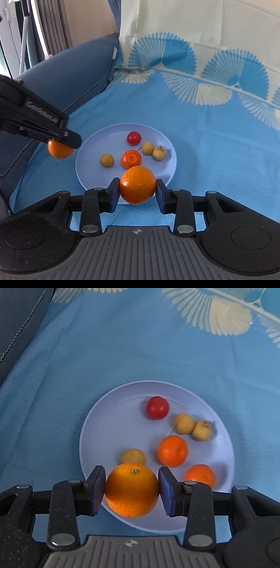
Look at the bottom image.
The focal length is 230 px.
To grasp the cherry tomato at (157, 408), the gripper must open about 32 mm.
The distance from the camera to the pale blue plate at (102, 425) is 278 mm.
In this photo, of the cherry tomato at (157, 408) and the blue sheet at (171, 347), the more distant one is the blue sheet.
